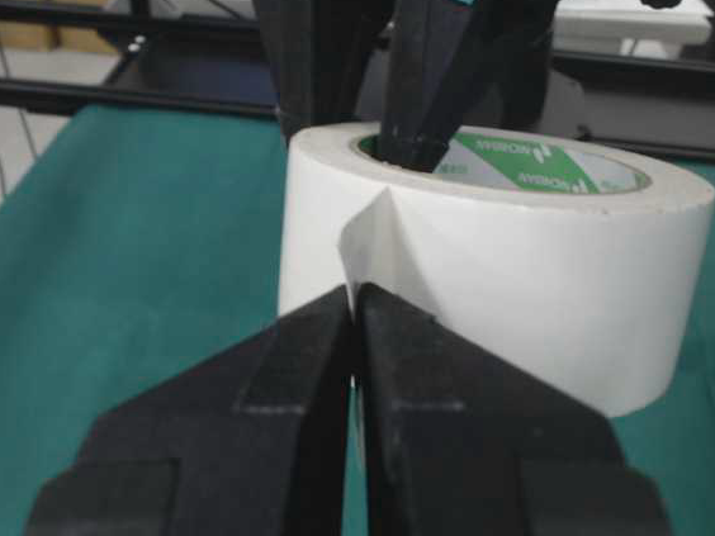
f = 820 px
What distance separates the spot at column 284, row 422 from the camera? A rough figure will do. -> Approximately 0.08 meters.
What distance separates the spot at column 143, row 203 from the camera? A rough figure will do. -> Approximately 0.53 meters.
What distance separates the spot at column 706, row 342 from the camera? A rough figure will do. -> Approximately 0.45 meters.
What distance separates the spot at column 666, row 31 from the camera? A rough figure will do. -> Approximately 0.86 meters.
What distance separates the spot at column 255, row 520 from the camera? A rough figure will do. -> Approximately 0.06 meters.
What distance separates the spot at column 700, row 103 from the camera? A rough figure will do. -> Approximately 0.67 meters.
